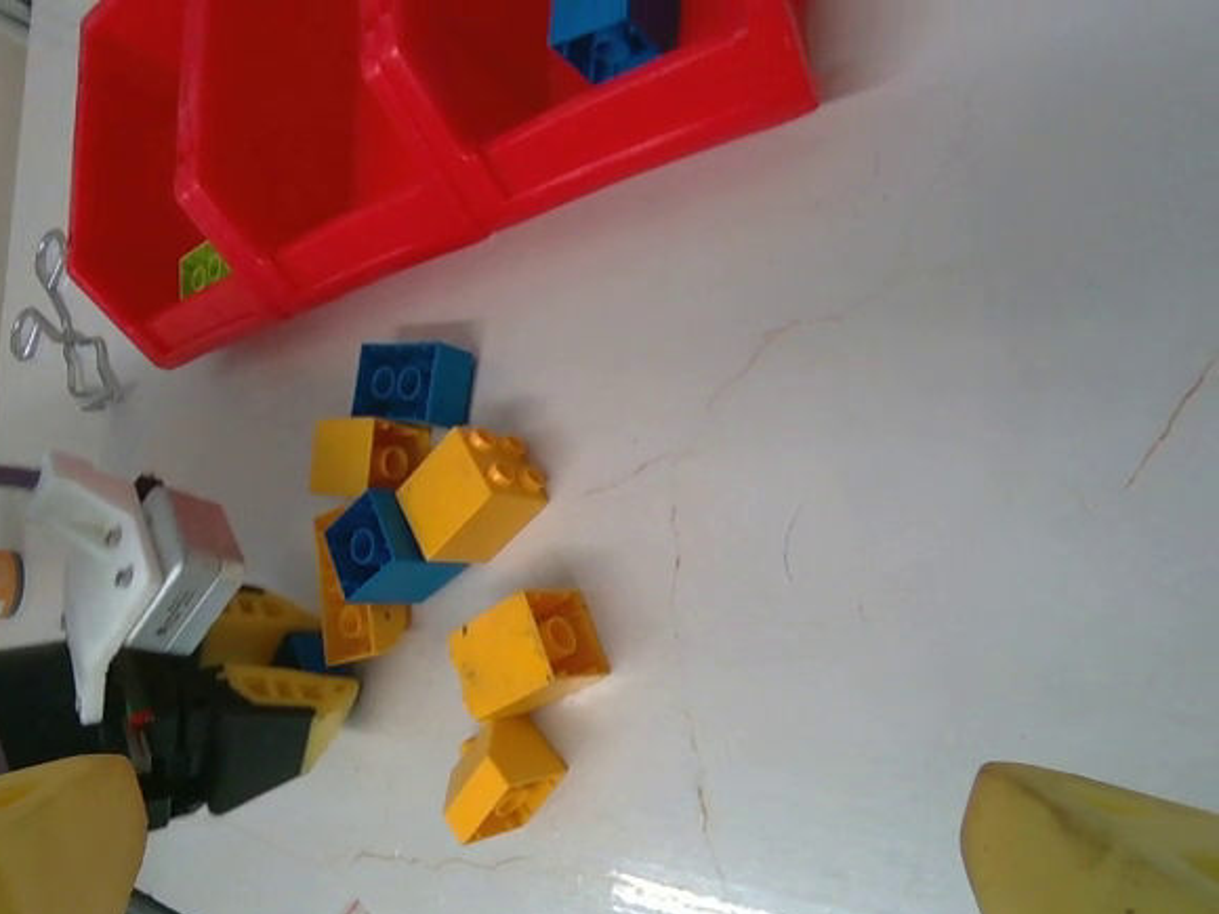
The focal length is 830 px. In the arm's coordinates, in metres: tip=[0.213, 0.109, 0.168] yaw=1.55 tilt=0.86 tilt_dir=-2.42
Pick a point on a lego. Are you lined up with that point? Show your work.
Lego: pixel (473, 492)
Spot straight below the gripper: (926, 694)
Offset right in the image ≈ -0.135 m
Offset up in the image ≈ 0.061 m
Image right, in the arm's axes = (cos(yaw), sin(yaw)) = (cos(1.55), sin(1.55)) = (0.021, 1.000)
Image up, in the arm's axes = (-sin(yaw), cos(yaw)) = (-1.000, 0.021)
Move = offset right × image right + offset up × image up = -0.135 × (0.021, 1.000) + 0.061 × (-1.000, 0.021) = (-0.064, -0.134) m
New position = tip + move = (0.213, 0.109) + (-0.064, -0.134) = (0.149, -0.025) m
Length of the move = √((-0.064)² + (-0.134)²) = 0.148 m
Lined up (within 0.02 m)? 0.148 ≥ 0.02, so no
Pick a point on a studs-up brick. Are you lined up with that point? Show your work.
Studs-up brick: pixel (507, 772)
Spot straight below the gripper: (926, 694)
Offset right in the image ≈ -0.122 m
Offset up in the image ≈ -0.031 m
Image right, in the arm's axes = (cos(yaw), sin(yaw)) = (cos(1.55), sin(1.55)) = (0.021, 1.000)
Image up, in the arm's axes = (-sin(yaw), cos(yaw)) = (-1.000, 0.021)
Move = offset right × image right + offset up × image up = -0.122 × (0.021, 1.000) + (-0.031) × (-1.000, 0.021) = (0.028, -0.123) m
New position = tip + move = (0.213, 0.109) + (0.028, -0.123) = (0.241, -0.014) m
Length of the move = √(0.028² + (-0.123)²) = 0.126 m
Lined up (within 0.02 m)? 0.126 ≥ 0.02, so no
